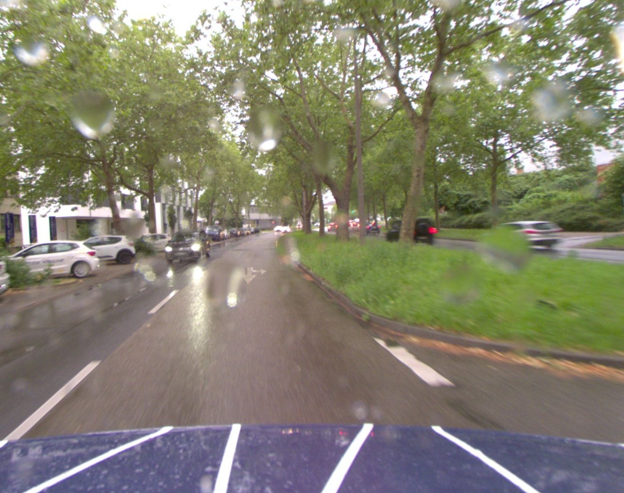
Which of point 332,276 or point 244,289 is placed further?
point 244,289

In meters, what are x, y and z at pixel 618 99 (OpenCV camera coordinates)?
(18.56, -9.28, 28.34)

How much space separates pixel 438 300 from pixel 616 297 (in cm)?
281

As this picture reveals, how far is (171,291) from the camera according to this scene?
33.3ft

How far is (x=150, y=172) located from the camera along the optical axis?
1124 inches

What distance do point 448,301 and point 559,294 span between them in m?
2.22

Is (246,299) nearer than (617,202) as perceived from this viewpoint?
Yes

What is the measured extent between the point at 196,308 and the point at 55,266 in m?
8.19

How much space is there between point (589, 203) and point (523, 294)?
114 feet

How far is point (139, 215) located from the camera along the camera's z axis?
174ft

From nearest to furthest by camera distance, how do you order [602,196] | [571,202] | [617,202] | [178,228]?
[617,202], [602,196], [571,202], [178,228]

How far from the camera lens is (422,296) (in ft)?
23.7

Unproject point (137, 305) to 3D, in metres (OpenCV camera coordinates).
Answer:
(-4.08, 1.37, 8.45)

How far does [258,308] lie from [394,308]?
2.71 metres

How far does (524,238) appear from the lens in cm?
2225

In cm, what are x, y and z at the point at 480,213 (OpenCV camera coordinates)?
(2002, -429, 5359)

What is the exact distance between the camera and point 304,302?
8682 millimetres

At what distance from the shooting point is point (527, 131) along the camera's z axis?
89.2 feet

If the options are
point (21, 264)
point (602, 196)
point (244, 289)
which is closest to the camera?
point (244, 289)

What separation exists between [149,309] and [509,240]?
20491 mm

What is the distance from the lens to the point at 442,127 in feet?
124

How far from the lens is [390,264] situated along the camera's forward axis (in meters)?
9.37

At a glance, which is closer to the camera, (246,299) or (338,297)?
(338,297)
